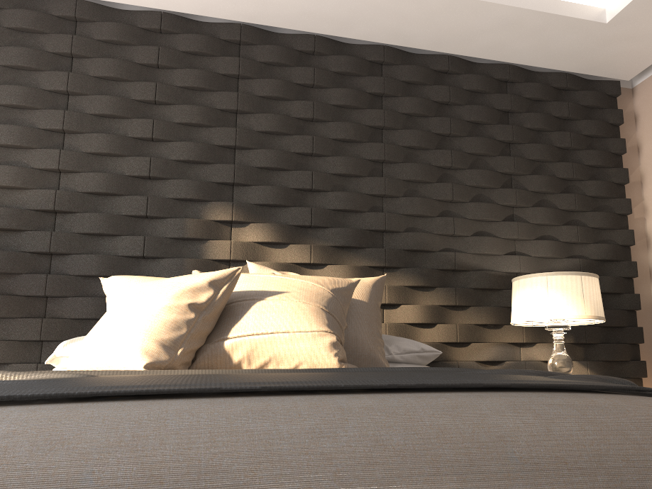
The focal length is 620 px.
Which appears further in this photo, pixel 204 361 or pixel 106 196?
pixel 106 196

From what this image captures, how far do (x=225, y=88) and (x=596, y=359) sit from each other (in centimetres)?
256

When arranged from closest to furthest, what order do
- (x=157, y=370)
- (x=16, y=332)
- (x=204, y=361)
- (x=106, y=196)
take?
1. (x=157, y=370)
2. (x=204, y=361)
3. (x=16, y=332)
4. (x=106, y=196)

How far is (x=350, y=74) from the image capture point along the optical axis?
3.53 m

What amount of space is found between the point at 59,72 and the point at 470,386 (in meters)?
2.73

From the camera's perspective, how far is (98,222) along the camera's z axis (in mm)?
3084

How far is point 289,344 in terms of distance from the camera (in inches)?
81.8

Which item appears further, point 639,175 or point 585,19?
point 639,175

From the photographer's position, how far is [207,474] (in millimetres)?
937

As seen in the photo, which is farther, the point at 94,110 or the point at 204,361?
the point at 94,110

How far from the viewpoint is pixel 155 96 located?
3270 mm

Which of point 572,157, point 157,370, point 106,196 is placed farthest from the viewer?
point 572,157

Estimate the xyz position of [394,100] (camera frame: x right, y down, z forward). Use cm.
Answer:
(39, -83, 355)

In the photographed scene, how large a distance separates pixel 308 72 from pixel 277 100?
23 centimetres

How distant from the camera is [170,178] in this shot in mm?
3210

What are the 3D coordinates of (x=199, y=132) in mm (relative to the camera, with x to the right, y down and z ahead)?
(-644, -574, 3303)

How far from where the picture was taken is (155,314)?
6.56ft

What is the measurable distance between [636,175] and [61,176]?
131 inches

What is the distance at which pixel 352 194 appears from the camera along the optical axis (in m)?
3.35

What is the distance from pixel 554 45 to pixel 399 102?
969 millimetres

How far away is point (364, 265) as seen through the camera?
10.9 feet

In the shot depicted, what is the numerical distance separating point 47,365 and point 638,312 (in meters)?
3.22

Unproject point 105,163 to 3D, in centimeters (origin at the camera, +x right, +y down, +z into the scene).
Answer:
(-106, -40, 319)
